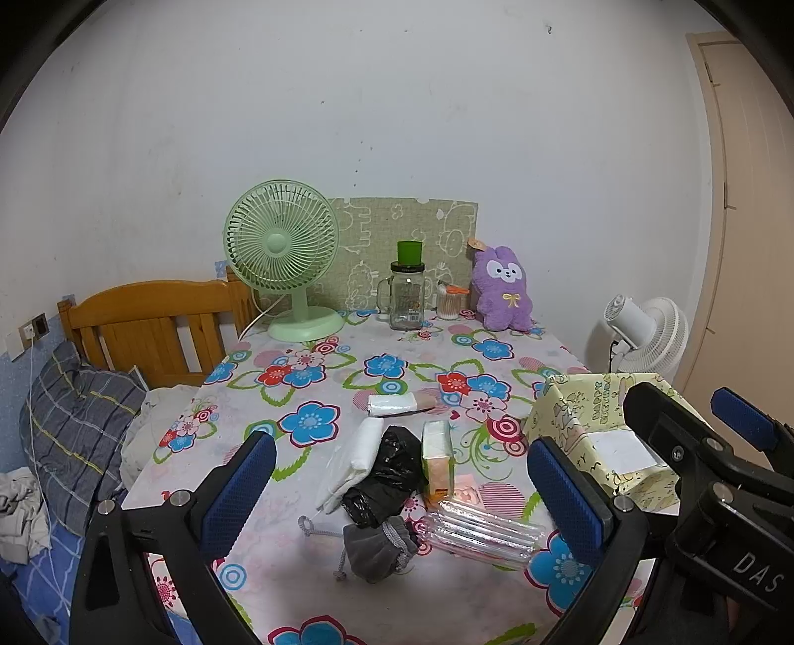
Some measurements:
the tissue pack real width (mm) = 26
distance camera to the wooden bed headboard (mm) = 709
